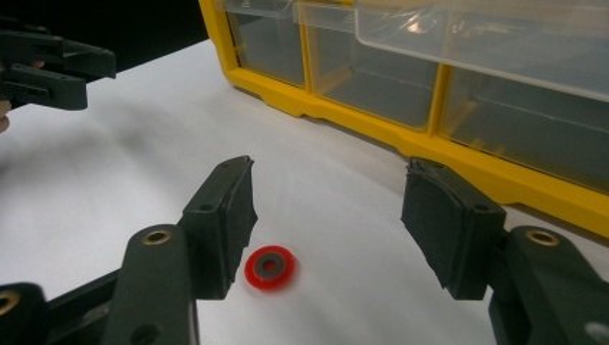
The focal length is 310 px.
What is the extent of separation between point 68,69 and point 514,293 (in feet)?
1.118

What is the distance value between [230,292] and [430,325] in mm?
107

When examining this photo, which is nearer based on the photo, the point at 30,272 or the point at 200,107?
the point at 30,272

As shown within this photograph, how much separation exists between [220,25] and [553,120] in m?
0.308

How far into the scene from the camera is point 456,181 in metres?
0.088

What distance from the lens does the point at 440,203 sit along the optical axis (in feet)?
0.281

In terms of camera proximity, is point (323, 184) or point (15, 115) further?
point (15, 115)

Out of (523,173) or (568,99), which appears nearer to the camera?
(568,99)

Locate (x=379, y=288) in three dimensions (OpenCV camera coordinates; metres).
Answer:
(0.042, 0.063, 0.171)

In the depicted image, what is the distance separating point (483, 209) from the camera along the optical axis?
0.075 meters

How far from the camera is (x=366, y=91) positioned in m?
0.246

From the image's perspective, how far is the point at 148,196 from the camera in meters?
0.245

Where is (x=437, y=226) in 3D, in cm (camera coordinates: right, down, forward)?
(3.8, 1.5, 8.8)

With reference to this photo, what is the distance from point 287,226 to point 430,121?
0.121 meters

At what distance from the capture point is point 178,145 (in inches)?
11.69

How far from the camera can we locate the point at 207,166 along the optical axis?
26.8 centimetres

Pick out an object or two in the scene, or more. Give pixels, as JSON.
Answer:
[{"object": "red ring", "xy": [269, 266]}]

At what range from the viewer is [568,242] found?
0.067 m
